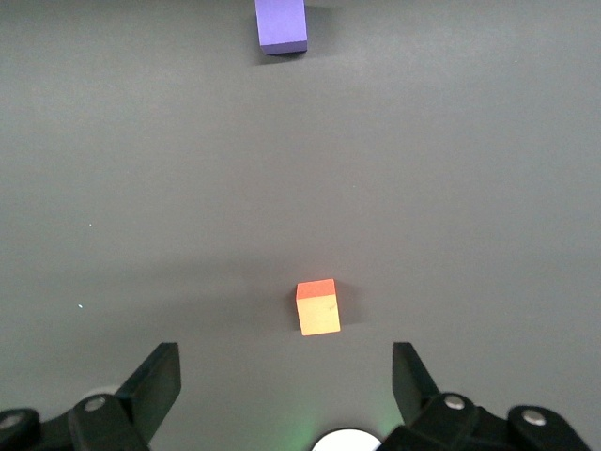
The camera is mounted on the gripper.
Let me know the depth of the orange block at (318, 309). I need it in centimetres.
Around 55.2cm.

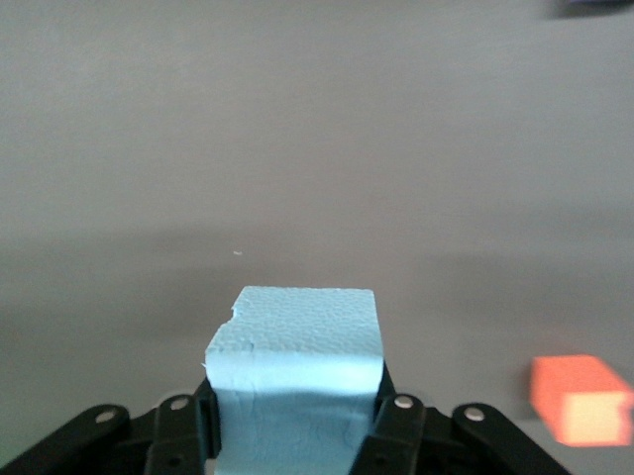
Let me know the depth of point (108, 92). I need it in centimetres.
Around 36.6cm.

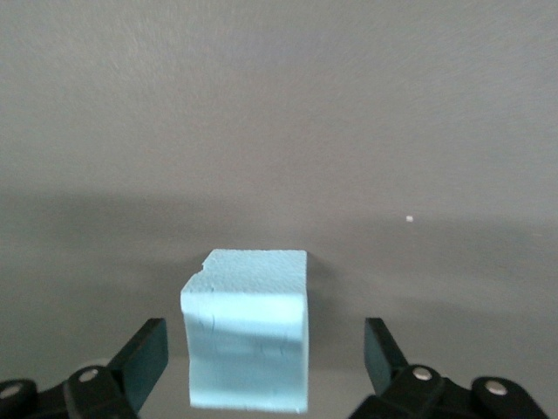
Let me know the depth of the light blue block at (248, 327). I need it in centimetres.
Around 15.0cm.

